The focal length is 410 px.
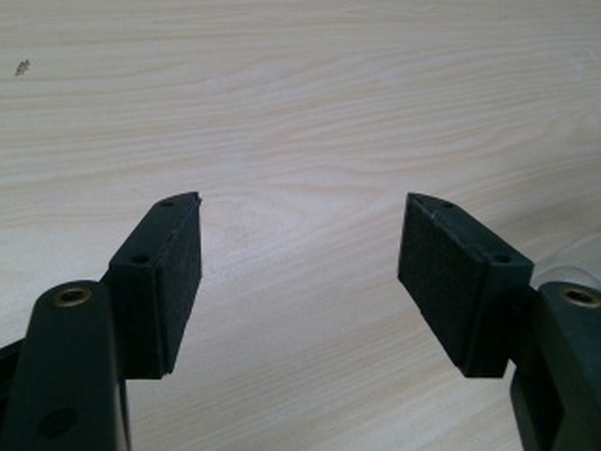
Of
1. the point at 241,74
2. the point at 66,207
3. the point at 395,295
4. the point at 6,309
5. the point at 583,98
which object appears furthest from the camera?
the point at 583,98

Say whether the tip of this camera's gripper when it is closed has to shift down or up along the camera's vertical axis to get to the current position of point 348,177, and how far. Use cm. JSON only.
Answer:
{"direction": "up", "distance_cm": 2.6}

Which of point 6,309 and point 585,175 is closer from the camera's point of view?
point 6,309

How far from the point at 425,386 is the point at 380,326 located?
35mm

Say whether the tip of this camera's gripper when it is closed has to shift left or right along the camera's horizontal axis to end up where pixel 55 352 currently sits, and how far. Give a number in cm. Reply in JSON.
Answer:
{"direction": "left", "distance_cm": 3.5}

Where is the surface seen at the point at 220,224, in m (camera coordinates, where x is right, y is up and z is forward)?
(-0.044, 0.000, 0.219)

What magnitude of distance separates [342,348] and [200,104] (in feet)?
0.578

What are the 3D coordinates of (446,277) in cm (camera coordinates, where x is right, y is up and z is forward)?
(3.2, -1.1, 9.2)

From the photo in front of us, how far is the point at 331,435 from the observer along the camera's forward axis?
0.585 feet

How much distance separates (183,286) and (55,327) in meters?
0.031

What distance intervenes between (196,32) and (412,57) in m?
0.186

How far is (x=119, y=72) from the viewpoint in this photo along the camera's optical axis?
26.0 cm

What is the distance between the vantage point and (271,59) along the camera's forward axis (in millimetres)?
309

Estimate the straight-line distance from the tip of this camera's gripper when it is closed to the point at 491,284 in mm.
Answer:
50

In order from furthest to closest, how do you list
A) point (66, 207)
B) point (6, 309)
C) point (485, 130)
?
point (485, 130) → point (66, 207) → point (6, 309)

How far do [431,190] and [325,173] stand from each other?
0.074 m

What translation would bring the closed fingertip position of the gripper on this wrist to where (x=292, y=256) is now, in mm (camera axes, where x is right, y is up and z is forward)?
(-3, -21, 113)

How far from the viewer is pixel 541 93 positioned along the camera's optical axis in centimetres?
38.8

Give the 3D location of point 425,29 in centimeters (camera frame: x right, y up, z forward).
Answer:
(11.9, 18.8, 39.6)

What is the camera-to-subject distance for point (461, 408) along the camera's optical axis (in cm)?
20.1

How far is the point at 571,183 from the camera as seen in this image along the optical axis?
1.065 feet

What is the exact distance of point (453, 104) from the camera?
1.115 feet

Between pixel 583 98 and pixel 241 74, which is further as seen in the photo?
pixel 583 98

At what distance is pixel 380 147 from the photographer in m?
0.287

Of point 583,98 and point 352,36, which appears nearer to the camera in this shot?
point 352,36

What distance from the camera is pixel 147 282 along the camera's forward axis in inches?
2.92

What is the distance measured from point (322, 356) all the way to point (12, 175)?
18.2cm
